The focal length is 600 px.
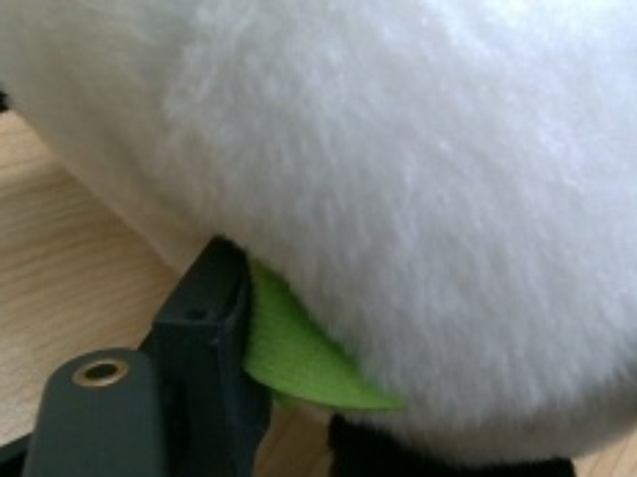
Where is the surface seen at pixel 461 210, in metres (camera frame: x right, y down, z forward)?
(0.018, -0.004, 0.075)

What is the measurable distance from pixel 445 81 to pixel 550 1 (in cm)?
1.8

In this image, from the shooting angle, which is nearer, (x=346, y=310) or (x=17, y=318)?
(x=346, y=310)

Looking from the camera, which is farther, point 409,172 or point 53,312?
point 53,312

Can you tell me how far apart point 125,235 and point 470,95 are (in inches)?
3.69

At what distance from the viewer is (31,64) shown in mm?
102

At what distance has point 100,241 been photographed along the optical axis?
0.457 feet

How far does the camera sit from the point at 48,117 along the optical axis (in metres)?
0.108

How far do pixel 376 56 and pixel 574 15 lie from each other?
2.7 centimetres

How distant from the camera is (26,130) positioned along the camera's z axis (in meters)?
0.150

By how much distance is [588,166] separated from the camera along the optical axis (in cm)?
7.6

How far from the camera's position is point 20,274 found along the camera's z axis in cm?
13.0

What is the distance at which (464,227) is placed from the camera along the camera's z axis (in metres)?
0.075

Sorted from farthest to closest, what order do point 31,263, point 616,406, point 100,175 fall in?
point 31,263
point 100,175
point 616,406

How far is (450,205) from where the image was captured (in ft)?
0.247

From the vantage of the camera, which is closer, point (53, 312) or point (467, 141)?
point (467, 141)

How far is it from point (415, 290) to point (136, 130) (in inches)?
1.98

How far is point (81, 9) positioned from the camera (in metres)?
0.091

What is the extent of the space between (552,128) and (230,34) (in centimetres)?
4.4

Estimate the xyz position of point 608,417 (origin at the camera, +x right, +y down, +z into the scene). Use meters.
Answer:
(0.039, 0.024, 0.076)

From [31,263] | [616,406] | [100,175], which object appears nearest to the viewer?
[616,406]

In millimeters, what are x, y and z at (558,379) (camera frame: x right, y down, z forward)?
(33, 19, 78)

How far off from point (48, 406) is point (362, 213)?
0.137 feet
